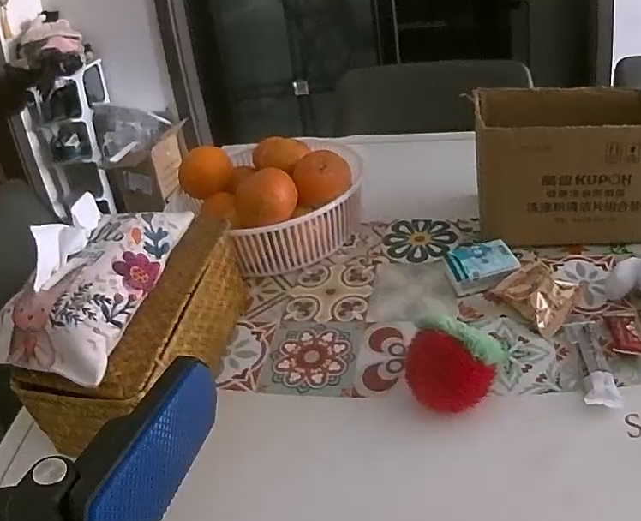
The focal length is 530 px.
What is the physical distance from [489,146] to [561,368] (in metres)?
0.240

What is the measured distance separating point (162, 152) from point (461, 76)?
51.95 inches

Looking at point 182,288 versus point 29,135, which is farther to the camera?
point 29,135

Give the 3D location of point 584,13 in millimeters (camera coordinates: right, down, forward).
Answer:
(898, -869, 1530)

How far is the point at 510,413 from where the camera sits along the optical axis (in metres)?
0.411

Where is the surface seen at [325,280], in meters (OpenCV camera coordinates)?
(0.005, 0.023, 0.614)

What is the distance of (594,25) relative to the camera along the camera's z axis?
1.425 metres

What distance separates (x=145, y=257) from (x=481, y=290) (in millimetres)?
341

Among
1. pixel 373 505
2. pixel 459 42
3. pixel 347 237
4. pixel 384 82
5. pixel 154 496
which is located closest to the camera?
pixel 154 496

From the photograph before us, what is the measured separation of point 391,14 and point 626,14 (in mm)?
800

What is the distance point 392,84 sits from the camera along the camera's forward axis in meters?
0.918

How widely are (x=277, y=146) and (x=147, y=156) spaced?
52.73 inches

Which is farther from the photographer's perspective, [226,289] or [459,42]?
[459,42]

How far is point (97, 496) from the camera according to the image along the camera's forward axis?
7.4 centimetres

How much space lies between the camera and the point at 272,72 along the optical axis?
1.880m

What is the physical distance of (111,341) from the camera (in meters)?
0.403

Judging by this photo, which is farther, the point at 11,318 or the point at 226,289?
the point at 226,289

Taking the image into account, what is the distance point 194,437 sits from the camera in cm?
10.9

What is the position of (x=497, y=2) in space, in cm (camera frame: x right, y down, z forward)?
(62.8, -95.8, 170.7)

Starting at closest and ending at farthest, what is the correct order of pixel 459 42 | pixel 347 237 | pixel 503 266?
1. pixel 503 266
2. pixel 347 237
3. pixel 459 42

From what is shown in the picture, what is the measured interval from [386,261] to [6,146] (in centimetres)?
184.7

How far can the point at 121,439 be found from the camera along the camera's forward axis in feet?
0.289

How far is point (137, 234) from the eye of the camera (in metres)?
0.482
